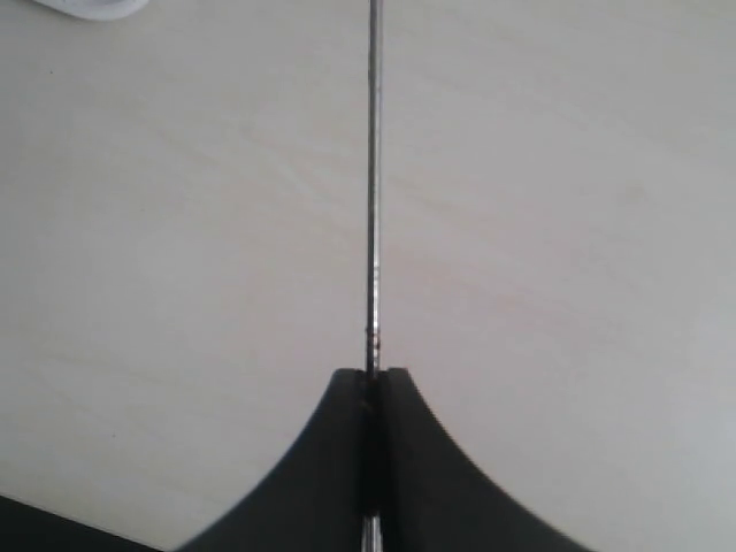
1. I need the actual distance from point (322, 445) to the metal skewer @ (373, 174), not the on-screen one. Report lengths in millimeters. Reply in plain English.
Measured in 3D, the distance from point (322, 445) to the metal skewer @ (373, 174) is 200 mm.
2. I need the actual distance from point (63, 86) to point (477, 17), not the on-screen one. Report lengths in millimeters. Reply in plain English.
Measured in 3D, the distance from point (63, 86) to point (477, 17) is 201 mm.
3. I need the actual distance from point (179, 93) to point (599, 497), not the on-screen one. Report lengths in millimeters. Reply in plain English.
Measured in 3D, the distance from point (179, 93) to point (599, 497) is 280 mm.
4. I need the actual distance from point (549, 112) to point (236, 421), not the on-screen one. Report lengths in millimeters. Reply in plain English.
Measured in 3D, the distance from point (549, 112) to point (236, 421) is 212 mm.
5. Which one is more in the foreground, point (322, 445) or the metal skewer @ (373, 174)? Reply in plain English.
Of point (322, 445) and the metal skewer @ (373, 174), the camera is closer to point (322, 445).
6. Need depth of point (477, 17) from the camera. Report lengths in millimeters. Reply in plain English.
Seen from the camera, point (477, 17) lies at a depth of 274 mm.
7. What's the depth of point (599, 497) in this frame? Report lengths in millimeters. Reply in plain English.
Point (599, 497) sits 275 mm from the camera.
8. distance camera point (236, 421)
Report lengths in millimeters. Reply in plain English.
The camera is separated from point (236, 421) by 274 mm.
